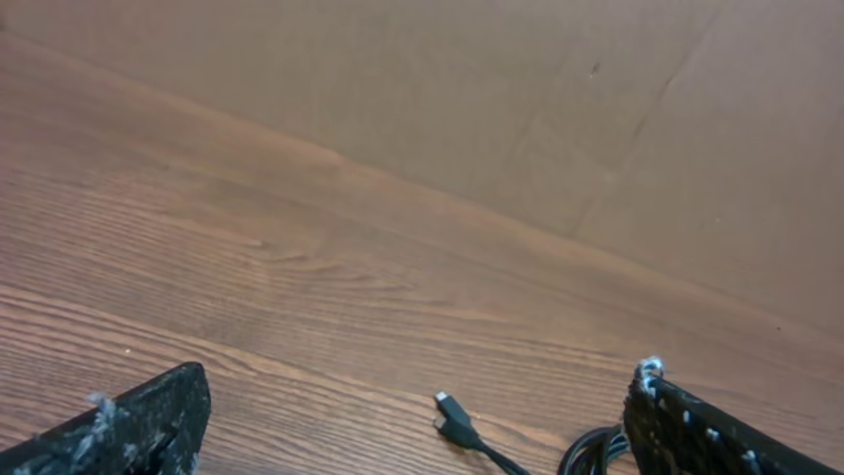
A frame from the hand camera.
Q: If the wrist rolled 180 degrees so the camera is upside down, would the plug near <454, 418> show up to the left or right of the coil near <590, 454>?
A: right
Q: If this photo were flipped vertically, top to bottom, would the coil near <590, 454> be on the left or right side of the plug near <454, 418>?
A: right
